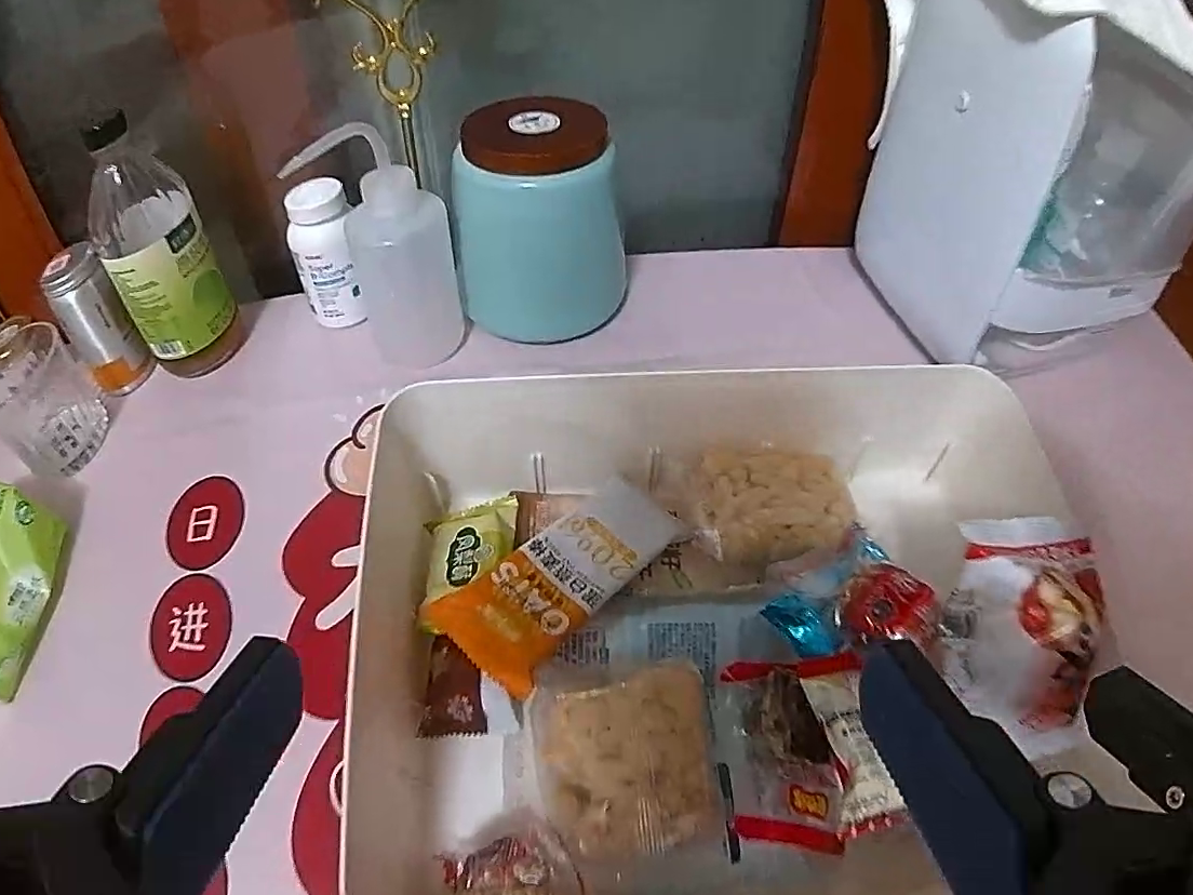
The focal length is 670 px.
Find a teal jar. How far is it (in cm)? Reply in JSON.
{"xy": [540, 222], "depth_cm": 36.0}
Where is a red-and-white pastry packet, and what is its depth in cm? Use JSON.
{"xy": [1037, 622], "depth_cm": 20.2}
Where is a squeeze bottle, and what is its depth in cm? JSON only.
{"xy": [405, 265], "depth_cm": 36.6}
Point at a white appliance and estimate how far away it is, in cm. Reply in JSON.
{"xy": [1043, 157], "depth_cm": 25.9}
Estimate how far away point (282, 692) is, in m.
0.100
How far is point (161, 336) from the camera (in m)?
0.386
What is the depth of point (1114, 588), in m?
0.317
